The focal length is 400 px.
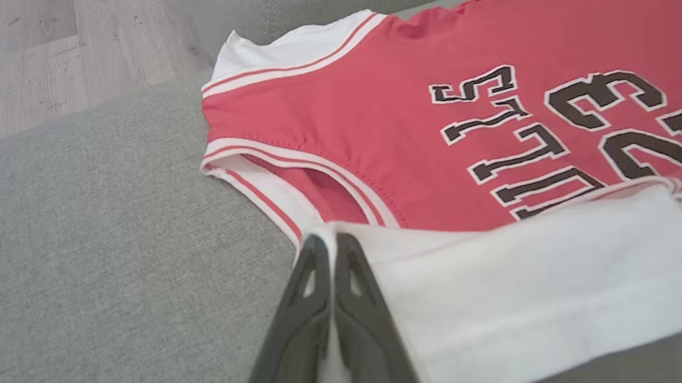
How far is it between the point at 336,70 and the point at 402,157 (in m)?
0.093

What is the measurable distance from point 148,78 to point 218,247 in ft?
2.527

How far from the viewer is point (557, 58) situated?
28.8 centimetres

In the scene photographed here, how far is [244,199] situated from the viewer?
0.219 metres

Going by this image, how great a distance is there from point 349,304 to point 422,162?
15.8cm

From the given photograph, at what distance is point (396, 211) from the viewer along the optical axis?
20.5cm

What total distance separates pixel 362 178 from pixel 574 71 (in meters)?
0.177

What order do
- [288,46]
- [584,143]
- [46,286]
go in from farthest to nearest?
1. [288,46]
2. [584,143]
3. [46,286]

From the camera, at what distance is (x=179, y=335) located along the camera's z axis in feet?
0.571

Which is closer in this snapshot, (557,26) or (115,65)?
(557,26)

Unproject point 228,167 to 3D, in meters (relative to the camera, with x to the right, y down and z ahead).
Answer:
(-0.066, -0.014, 0.229)

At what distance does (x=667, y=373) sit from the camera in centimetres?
16.8

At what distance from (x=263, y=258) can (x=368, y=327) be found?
0.131 metres

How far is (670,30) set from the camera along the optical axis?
1.039 ft

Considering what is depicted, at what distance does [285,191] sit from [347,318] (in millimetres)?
142

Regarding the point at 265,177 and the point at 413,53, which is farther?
the point at 413,53

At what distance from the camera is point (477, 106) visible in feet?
0.834

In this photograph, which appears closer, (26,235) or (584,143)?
(26,235)

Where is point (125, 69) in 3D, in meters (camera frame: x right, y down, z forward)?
(-0.471, -0.268, 0.856)

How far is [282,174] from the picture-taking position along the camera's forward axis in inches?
8.68

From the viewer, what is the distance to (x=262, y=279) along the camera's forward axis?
7.48 inches

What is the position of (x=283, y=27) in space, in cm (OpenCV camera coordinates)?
(-6.7, -18.8, 46.1)

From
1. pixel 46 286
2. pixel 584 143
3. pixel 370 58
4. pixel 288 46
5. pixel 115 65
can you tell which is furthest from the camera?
pixel 115 65
